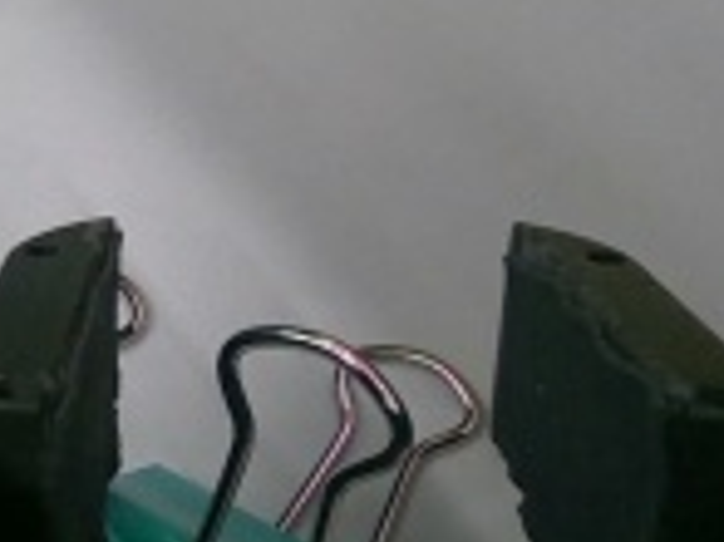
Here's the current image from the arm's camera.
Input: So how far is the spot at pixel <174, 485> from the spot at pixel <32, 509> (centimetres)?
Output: 5 centimetres
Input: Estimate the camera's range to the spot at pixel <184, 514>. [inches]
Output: 4 inches
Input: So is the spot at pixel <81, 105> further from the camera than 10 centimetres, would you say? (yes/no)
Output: yes
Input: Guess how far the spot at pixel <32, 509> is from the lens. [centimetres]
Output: 7 centimetres
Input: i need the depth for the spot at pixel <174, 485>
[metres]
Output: 0.12 metres
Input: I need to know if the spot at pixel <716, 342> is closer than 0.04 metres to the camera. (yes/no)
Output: no
